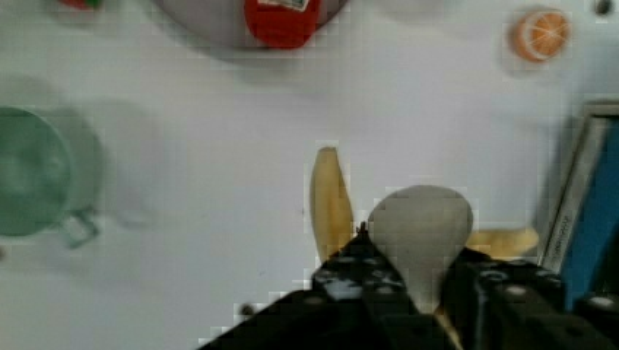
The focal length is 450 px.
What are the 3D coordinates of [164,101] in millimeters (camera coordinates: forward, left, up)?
(486, 164, 75)

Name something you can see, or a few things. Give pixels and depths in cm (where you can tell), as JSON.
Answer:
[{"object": "banana", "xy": [332, 204]}, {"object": "mug", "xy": [34, 171], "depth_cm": 45.6}]

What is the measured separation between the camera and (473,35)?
1.564ft

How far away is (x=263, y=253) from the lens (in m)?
0.48

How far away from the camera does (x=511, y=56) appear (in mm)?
478

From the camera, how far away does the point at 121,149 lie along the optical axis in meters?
0.49

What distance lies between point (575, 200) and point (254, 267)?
33.6 cm

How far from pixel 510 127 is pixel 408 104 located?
0.362 feet

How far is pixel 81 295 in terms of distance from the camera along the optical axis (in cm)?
48.7

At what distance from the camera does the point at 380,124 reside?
0.48 m

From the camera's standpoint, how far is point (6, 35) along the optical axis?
491mm

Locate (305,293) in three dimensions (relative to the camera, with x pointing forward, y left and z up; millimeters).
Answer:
(111, 3, -30)

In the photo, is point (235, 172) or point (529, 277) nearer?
point (529, 277)

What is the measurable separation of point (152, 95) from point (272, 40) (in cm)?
14.4

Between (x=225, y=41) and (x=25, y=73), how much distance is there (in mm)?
222

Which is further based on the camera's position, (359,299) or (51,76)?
(51,76)

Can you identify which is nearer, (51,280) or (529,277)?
(529,277)

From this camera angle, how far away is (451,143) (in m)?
0.48
